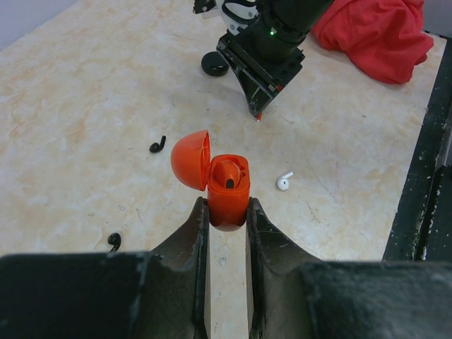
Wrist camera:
the domed lid how wide Answer: 18 millimeters
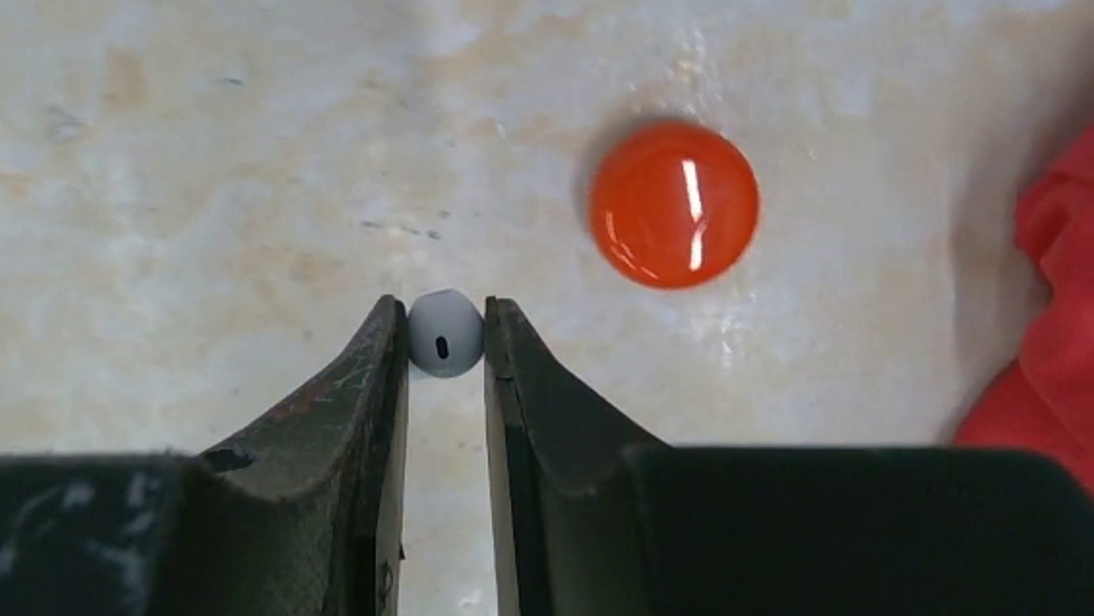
the orange disc how wide Answer: 47 millimeters
